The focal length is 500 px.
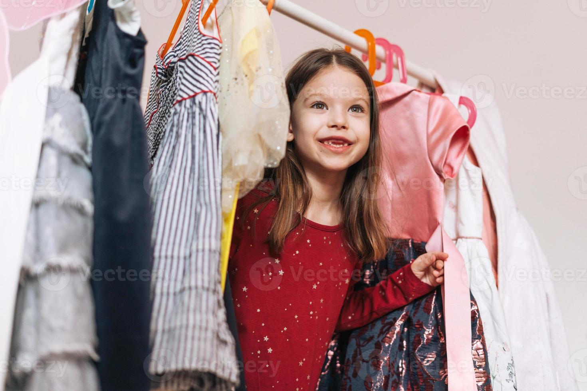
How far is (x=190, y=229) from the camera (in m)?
0.58

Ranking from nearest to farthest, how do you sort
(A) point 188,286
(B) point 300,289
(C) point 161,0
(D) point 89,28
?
(A) point 188,286
(D) point 89,28
(B) point 300,289
(C) point 161,0

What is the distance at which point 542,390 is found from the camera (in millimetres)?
951

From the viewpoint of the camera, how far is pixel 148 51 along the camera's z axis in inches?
54.2

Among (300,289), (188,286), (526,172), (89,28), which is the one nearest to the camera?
(188,286)

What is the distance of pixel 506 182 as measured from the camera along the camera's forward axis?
1114 mm

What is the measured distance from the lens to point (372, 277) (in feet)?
3.35

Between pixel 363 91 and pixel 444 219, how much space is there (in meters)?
0.31

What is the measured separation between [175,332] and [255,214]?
379 mm

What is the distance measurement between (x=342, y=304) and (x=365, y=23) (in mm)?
1036

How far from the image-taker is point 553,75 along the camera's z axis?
152cm

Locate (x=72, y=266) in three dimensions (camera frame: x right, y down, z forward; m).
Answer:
(-0.21, 0.07, 0.48)

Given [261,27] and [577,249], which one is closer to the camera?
[261,27]

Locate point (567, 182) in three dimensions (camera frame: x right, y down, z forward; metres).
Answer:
(0.82, -0.04, 1.49)

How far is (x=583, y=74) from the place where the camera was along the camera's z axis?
1489 mm

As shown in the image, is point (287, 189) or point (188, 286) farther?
point (287, 189)

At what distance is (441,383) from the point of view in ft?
2.82

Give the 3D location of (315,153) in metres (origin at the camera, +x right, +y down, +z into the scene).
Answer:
(0.04, -0.08, 0.91)

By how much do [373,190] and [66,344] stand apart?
27.0 inches

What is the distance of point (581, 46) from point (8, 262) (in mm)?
1609

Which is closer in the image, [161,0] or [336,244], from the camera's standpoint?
[336,244]

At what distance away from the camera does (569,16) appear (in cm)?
151

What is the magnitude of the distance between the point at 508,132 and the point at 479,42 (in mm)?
305
